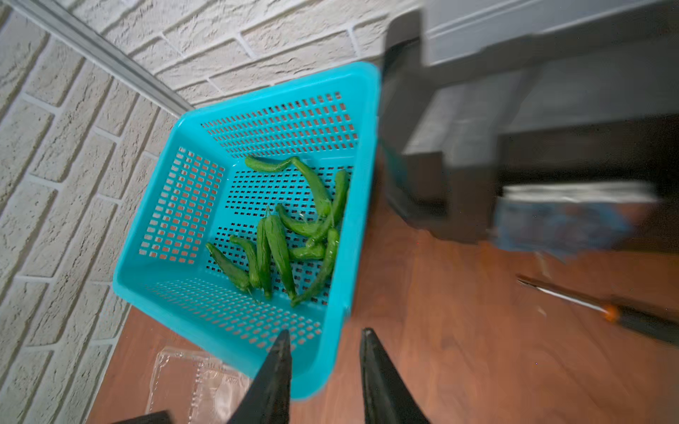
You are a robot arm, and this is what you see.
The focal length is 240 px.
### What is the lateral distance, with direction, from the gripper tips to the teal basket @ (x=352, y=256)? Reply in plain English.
The side offset from the fingertips to the teal basket @ (x=352, y=256) works out to 1.3 cm to the right.

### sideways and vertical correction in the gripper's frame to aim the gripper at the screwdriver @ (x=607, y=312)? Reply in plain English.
To line the gripper up with the screwdriver @ (x=607, y=312) in its own frame, it should move 19.4 cm to the right and 4.8 cm down.

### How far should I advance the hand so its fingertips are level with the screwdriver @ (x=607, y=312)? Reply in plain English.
Only counting the approach direction, the screwdriver @ (x=607, y=312) is forward of the fingertip plane by 5.9 cm.

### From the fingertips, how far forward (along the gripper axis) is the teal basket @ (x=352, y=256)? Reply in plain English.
To be level with the teal basket @ (x=352, y=256), the gripper must still advance 7.7 cm.

